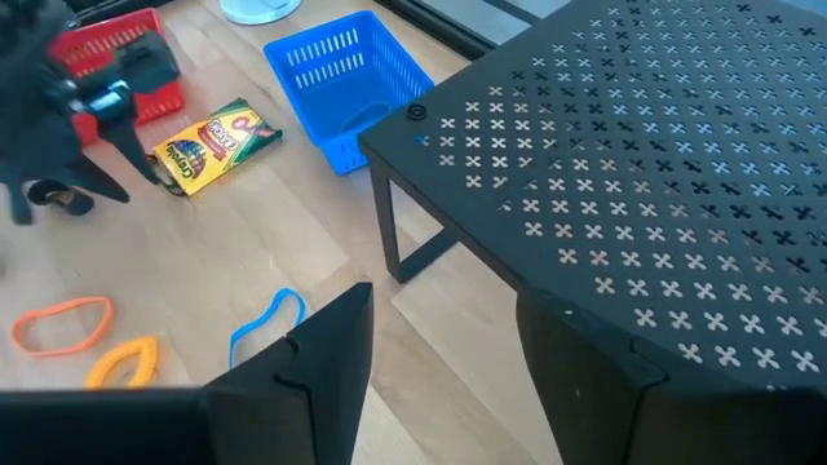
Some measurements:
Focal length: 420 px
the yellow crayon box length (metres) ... 0.10
